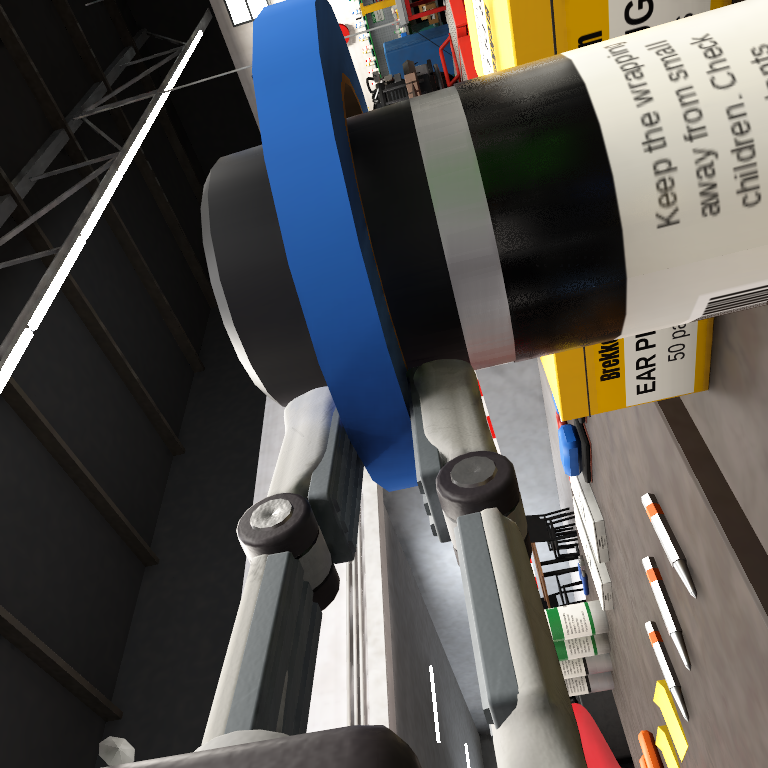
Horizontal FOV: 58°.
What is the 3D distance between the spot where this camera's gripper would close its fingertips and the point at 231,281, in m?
0.047

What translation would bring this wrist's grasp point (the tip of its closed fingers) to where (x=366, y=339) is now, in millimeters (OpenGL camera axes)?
(-3, 20, 12)

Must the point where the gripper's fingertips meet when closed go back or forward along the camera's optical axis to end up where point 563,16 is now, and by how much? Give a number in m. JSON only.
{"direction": "forward", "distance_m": 0.185}

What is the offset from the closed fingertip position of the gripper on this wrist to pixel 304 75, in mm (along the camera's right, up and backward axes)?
(-14, 64, 12)

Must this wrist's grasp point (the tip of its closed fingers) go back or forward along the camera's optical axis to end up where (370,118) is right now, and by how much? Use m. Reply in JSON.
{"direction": "forward", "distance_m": 0.019}

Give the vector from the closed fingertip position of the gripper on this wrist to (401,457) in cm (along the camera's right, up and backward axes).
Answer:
(0.3, -0.2, -0.8)

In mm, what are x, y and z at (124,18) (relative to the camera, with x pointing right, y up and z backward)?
(-4969, 6998, -13385)

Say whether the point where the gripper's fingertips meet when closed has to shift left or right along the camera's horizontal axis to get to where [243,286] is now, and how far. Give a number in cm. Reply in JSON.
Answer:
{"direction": "left", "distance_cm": 2.9}

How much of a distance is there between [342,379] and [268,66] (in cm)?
5.5

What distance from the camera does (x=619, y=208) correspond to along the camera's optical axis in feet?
0.429

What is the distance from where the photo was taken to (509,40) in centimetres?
32.8

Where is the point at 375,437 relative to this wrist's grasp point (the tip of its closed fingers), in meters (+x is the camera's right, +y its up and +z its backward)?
(-0.002, 0.003, -0.001)

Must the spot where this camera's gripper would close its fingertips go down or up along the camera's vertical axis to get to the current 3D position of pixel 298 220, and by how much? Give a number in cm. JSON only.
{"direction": "up", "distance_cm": 3.9}

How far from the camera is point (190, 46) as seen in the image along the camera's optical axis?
1184.8cm

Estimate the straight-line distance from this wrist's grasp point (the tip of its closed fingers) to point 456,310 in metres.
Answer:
0.033

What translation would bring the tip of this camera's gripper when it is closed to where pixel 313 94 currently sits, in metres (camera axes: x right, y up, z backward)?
(-0.012, 0.060, 0.013)

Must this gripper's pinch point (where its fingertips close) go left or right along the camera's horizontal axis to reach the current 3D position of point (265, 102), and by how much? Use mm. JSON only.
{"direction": "left", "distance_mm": 20}

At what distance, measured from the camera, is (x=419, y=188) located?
5.32 inches
